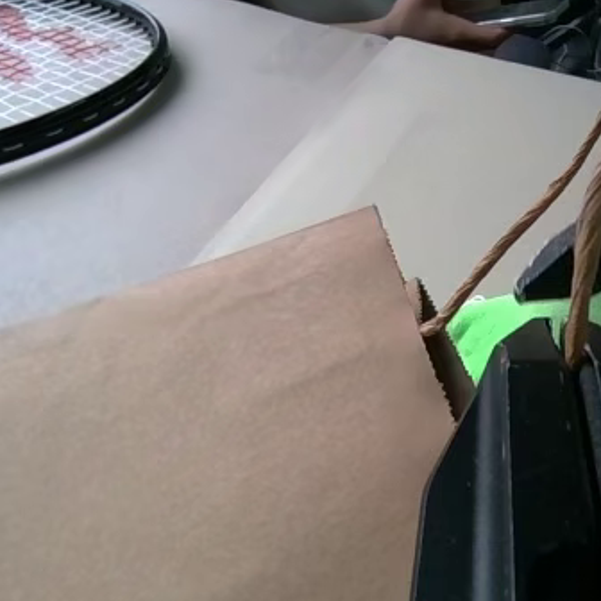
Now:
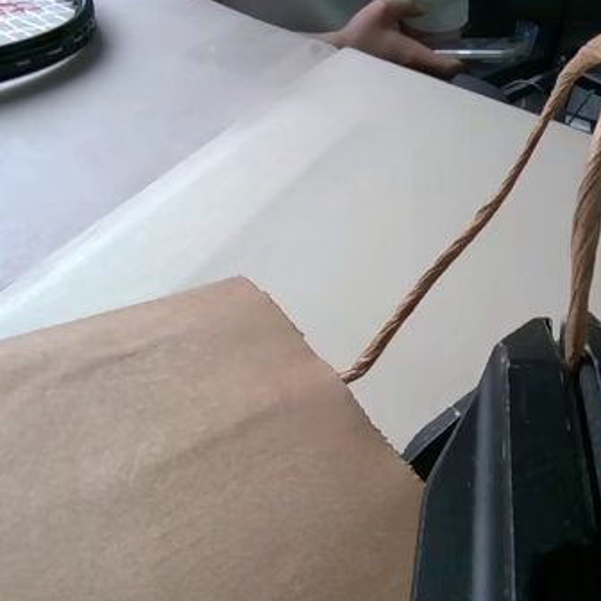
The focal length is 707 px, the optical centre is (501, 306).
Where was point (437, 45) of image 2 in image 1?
[479, 16]
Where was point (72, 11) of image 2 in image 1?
[149, 43]
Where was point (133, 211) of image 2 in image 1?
[237, 229]
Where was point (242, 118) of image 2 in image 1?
[315, 124]
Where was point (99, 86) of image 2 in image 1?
[185, 113]
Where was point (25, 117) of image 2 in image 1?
[130, 152]
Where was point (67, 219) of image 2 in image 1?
[183, 243]
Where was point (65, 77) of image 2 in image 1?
[154, 109]
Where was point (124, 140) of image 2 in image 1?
[216, 161]
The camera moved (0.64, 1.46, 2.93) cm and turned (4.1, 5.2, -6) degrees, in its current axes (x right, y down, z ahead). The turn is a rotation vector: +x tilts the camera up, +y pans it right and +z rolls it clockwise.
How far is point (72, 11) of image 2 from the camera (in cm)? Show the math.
In image 1: (149, 43)
Lens distortion: too large to triangulate
Estimated depth ≈ 47.2 cm
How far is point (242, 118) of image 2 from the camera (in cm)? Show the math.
In image 1: (315, 124)
Lens distortion: small
Corrected for the turn = (315, 124) rotated by (-4.1, -5.2, 6) degrees = (266, 151)
Parallax in y = 151 − 118 = 33 px
Pixels from centre = 151 − 306 = -155 px
Depth = (focal length × move down − pixels from centre × move ahead) / parallax = (707 × 1.46 − (-155) × 2.93) / 33 = (1032.22 − (-454.15)) / 33 = 1486.37 / 33 = 45.0 cm
